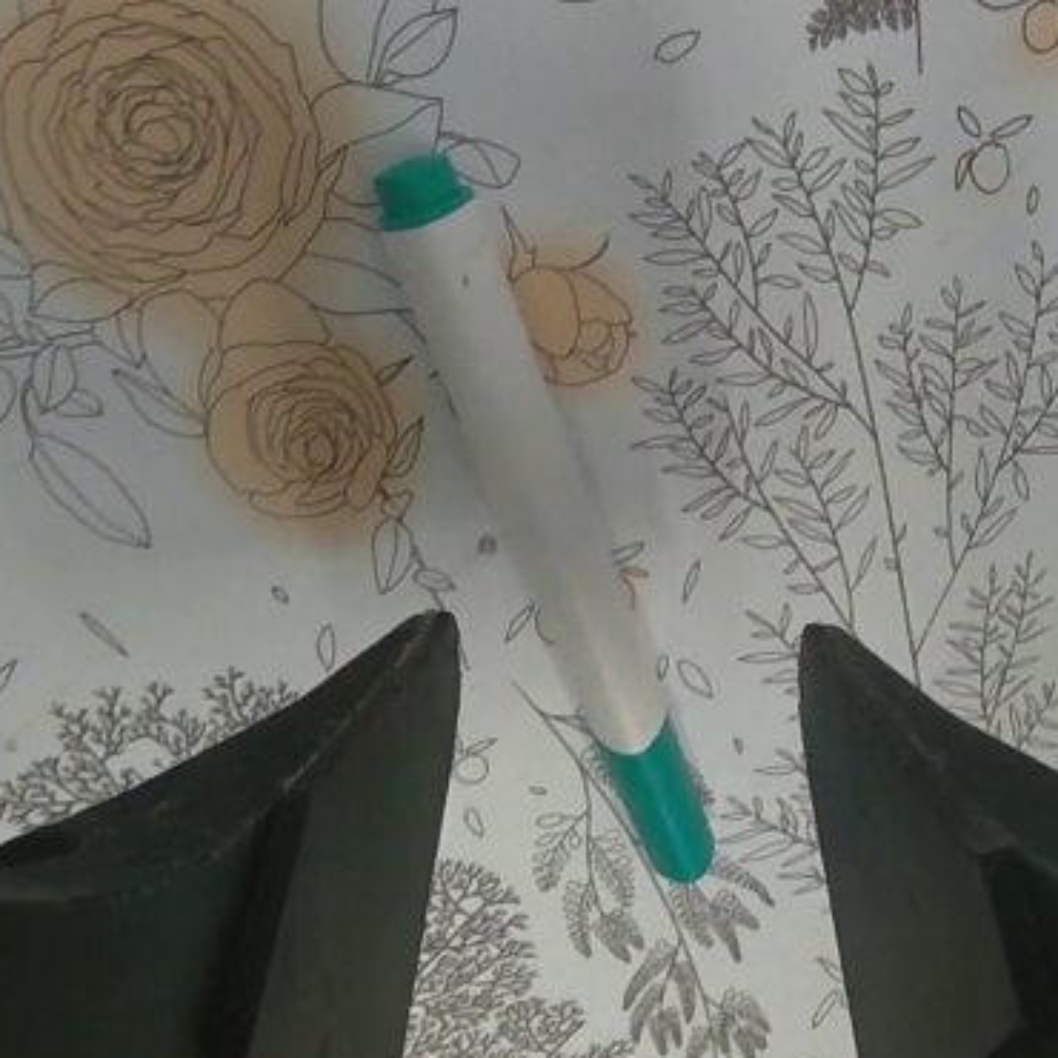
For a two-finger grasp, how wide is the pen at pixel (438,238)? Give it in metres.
roughly 0.014 metres

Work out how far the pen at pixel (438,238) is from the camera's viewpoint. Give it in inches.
roughly 5.6 inches

